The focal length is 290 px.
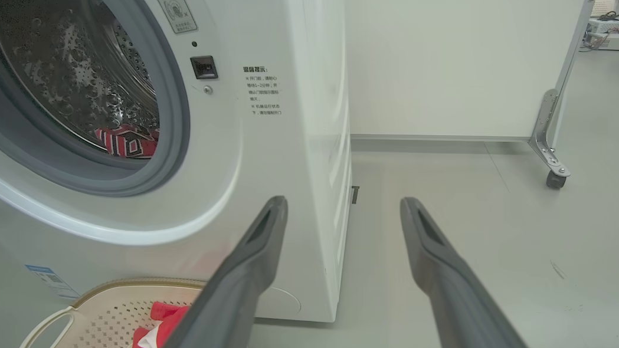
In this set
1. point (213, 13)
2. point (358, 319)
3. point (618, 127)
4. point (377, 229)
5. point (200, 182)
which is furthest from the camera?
point (618, 127)

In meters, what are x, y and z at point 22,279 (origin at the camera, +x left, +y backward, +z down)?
(0.674, -0.693, 0.247)

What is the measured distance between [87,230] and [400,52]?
77.3 cm

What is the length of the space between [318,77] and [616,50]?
2514mm

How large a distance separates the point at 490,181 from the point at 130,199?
2.771 feet

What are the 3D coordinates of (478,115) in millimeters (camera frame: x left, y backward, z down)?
(-498, -822, -173)

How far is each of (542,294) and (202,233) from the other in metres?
0.611

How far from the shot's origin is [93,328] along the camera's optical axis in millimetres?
470

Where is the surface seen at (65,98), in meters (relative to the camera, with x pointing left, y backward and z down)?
(0.451, -0.556, -0.139)

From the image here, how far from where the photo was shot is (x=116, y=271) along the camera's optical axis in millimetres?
488

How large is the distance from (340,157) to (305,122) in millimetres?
249

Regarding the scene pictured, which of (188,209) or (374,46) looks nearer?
(188,209)

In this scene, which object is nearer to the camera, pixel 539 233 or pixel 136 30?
pixel 136 30

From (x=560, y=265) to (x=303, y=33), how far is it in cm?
67.4

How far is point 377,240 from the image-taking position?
26.03 inches

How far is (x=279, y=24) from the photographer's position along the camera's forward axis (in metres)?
0.230

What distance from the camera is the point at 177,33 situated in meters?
0.262

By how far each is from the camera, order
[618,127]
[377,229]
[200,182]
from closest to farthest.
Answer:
1. [200,182]
2. [377,229]
3. [618,127]

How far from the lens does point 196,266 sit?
441 mm

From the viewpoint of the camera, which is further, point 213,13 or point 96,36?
point 96,36

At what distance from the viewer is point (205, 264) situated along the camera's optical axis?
435mm

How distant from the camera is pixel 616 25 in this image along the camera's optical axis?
5.712ft

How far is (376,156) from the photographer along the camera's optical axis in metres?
0.960
